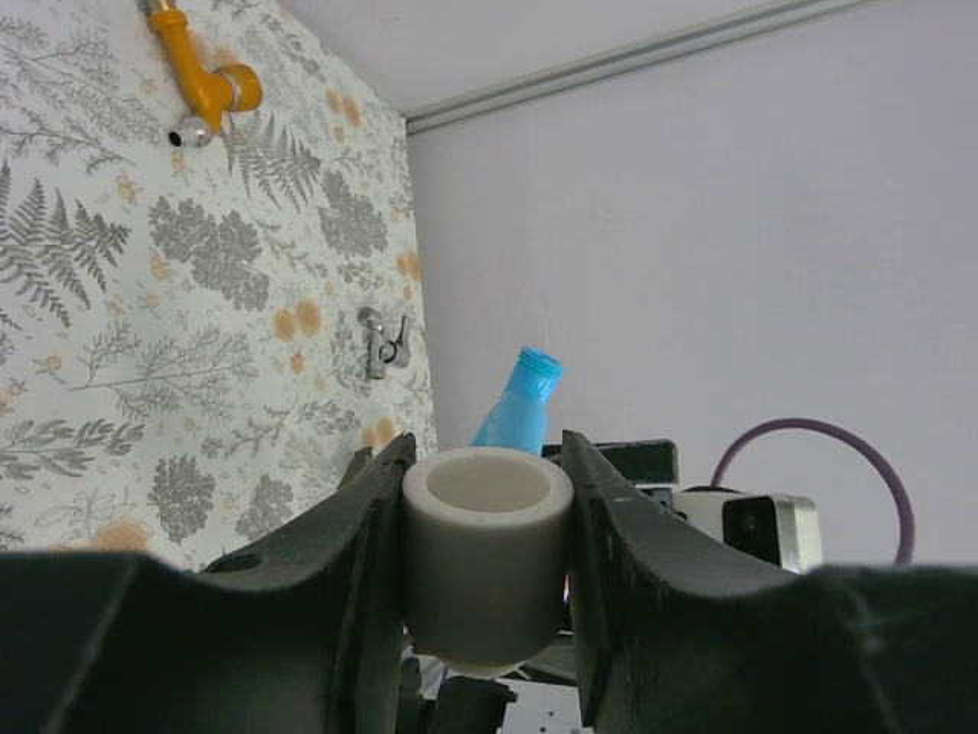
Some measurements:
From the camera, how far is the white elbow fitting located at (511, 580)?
106 millimetres

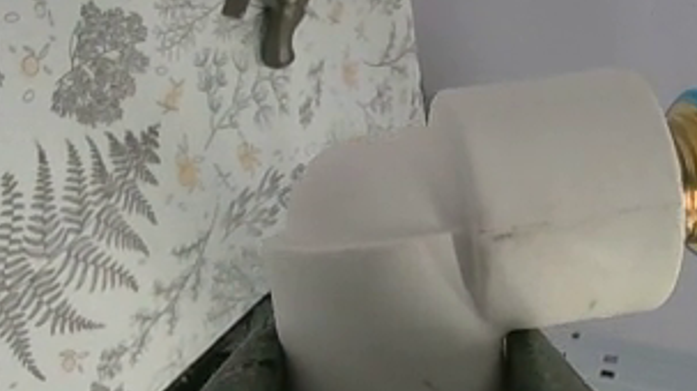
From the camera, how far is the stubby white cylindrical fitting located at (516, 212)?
122 millimetres

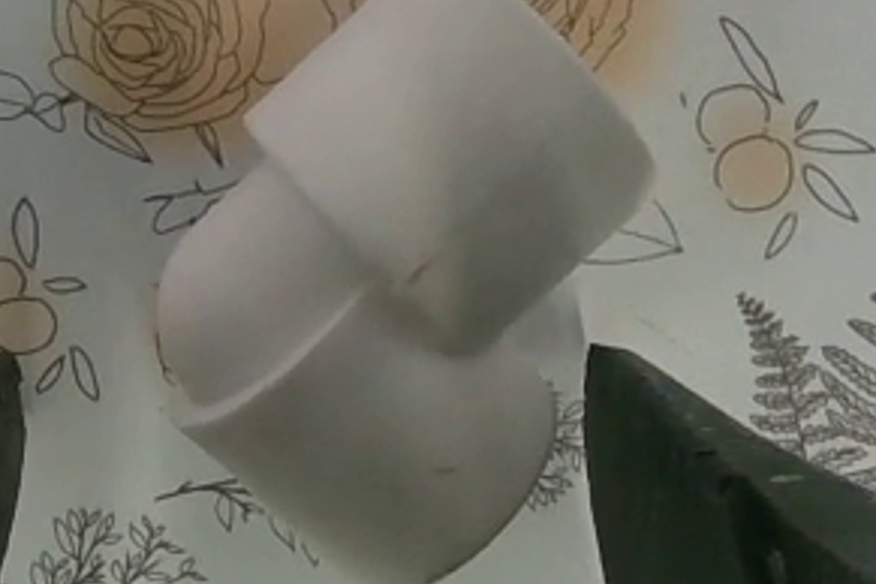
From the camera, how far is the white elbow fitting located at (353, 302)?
117 millimetres

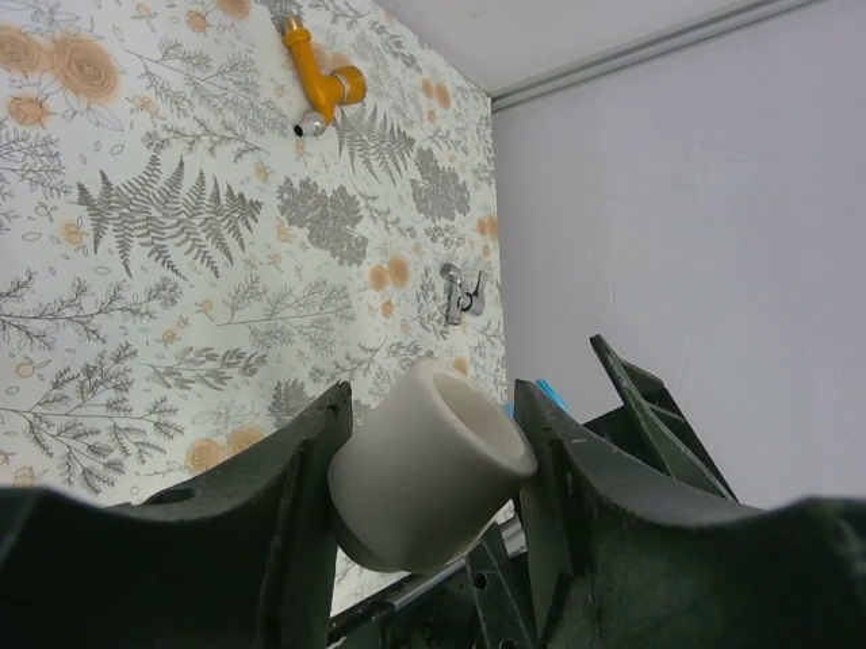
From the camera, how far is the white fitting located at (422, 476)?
101 millimetres

